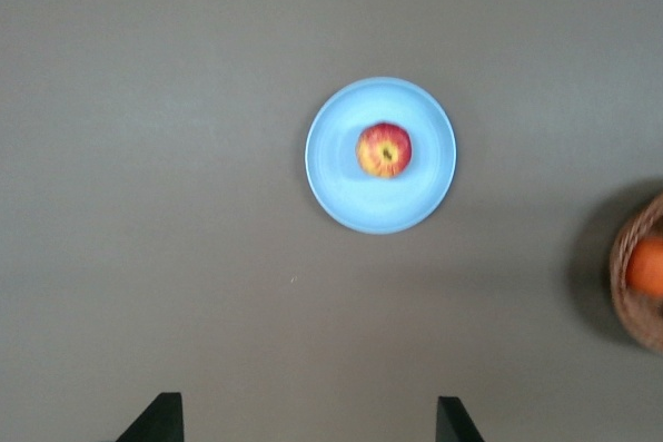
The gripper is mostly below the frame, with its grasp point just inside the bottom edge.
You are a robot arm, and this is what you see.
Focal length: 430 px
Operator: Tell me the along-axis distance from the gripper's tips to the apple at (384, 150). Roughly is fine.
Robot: 38 centimetres
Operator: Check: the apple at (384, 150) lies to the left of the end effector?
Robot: no
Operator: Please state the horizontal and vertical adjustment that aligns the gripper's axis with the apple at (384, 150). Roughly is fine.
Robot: right by 7 centimetres, up by 16 centimetres
